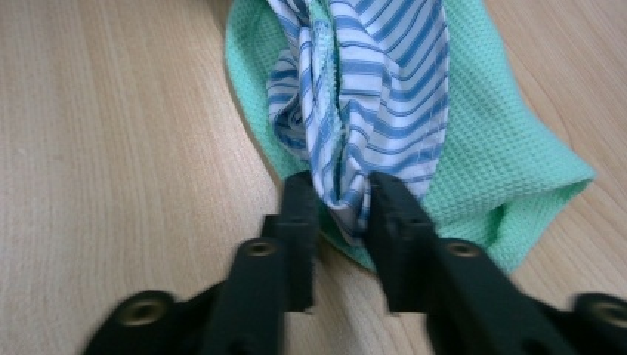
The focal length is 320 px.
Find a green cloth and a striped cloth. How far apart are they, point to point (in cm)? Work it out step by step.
Green cloth: at (510, 173), depth ~ 11.5 cm
Striped cloth: at (358, 85), depth ~ 9.9 cm
Offset across the image ~ 6.3 cm
Depth offset = 11.5 - 9.9 = 1.6 cm
Straight-line distance = sqrt(offset across the image**2 + depth offset**2) = sqrt(6.3**2 + 1.6**2) = 6.5 cm
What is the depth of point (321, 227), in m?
0.110
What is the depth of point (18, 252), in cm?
9.7
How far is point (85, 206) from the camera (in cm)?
10.5
